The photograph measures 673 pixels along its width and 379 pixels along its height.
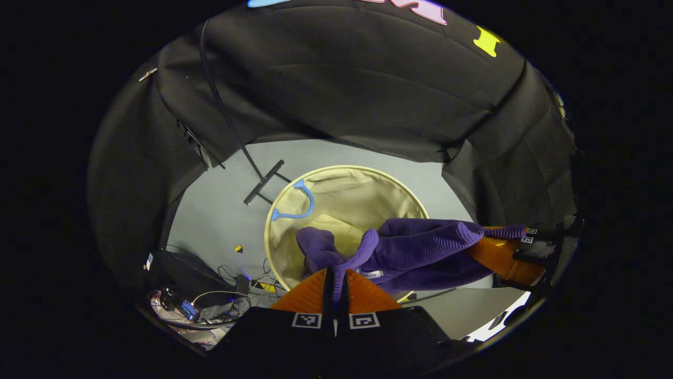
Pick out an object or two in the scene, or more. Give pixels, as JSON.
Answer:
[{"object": "round beige laundry hamper", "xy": [336, 174]}, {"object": "sweater", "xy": [420, 247]}]

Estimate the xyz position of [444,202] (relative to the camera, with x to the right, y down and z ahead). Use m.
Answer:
(0.627, 0.072, 0.836)

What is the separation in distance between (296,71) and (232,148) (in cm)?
57.4

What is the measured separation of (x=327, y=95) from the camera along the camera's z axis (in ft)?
1.753

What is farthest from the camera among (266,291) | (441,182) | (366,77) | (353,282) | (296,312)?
(441,182)

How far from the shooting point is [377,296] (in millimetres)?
92

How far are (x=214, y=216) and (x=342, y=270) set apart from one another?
0.745 metres

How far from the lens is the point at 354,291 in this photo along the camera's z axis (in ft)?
0.328

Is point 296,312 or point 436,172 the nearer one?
point 296,312

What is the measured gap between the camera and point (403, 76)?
39.1cm

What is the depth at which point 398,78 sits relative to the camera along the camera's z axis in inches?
15.89

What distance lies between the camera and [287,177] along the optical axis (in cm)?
80.2

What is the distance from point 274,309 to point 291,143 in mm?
922

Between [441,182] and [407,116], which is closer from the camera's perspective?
[407,116]

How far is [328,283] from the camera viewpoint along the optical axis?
0.366 feet

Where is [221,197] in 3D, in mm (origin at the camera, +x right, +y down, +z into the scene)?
(-548, 28, 669)

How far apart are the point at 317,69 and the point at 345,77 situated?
10.1cm

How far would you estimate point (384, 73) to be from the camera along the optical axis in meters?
0.398
